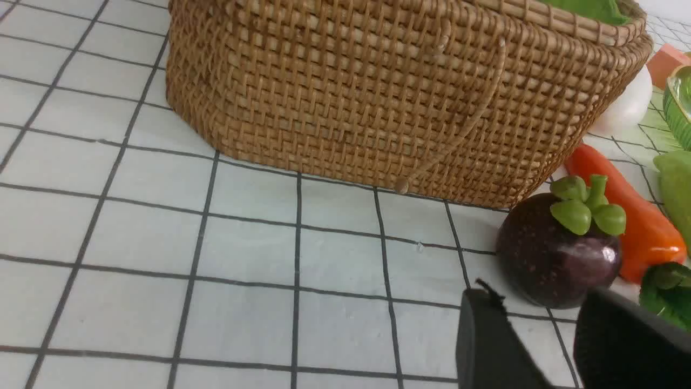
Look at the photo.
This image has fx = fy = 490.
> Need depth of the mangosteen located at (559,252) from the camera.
9.7 inches.
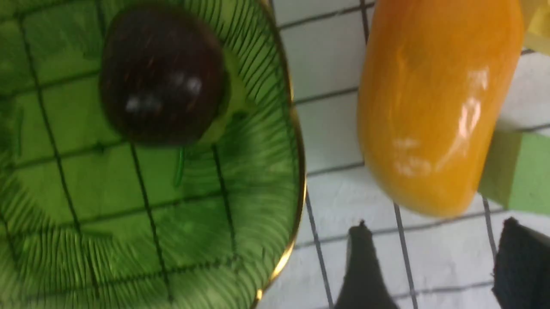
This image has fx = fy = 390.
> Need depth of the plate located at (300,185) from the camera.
7.6 inches.
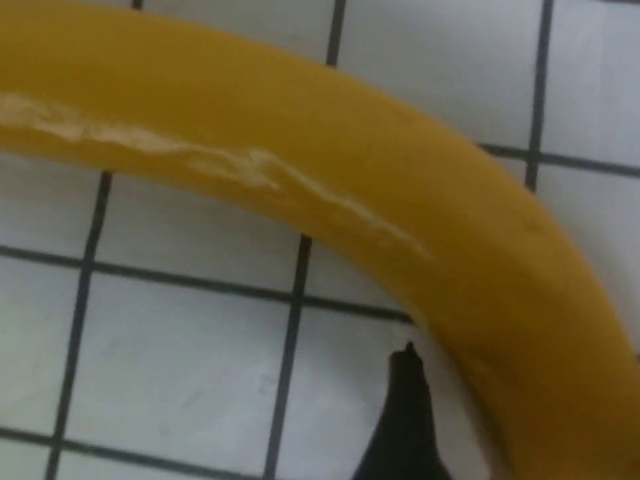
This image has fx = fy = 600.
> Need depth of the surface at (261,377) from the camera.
6.2 inches.
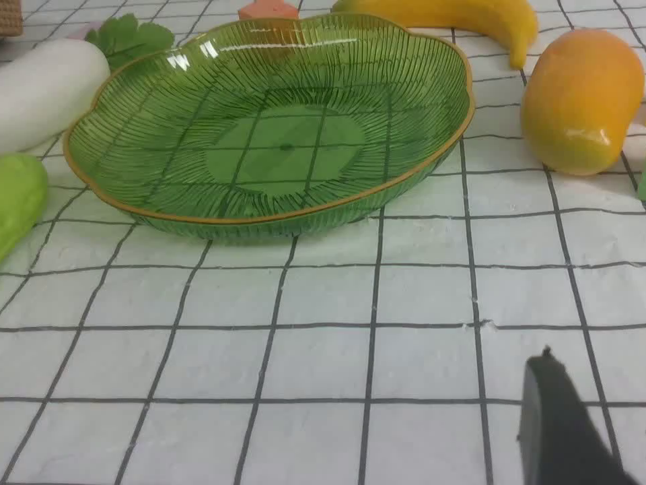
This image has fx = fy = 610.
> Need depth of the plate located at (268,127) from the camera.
17.1 inches.
